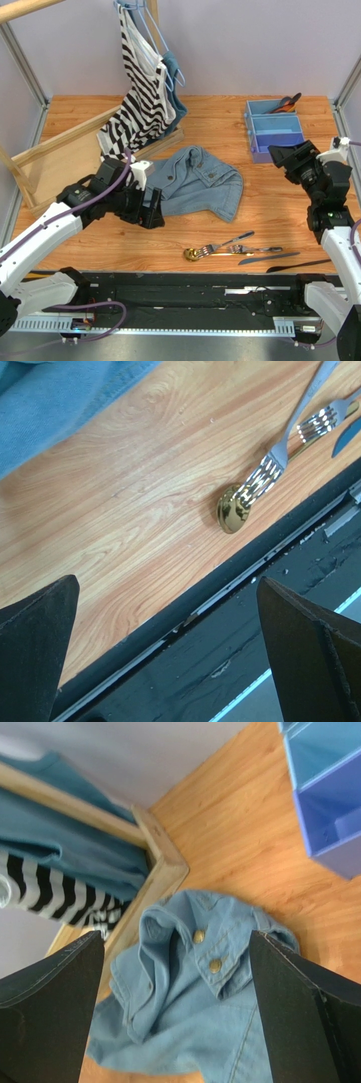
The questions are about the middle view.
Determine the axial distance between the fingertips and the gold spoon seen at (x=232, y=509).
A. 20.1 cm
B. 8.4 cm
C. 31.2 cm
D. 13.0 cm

D

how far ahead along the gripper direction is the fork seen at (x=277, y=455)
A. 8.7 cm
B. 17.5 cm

B

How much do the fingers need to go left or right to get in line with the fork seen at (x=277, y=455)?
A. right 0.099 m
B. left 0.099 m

A

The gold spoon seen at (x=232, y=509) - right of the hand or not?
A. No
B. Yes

B

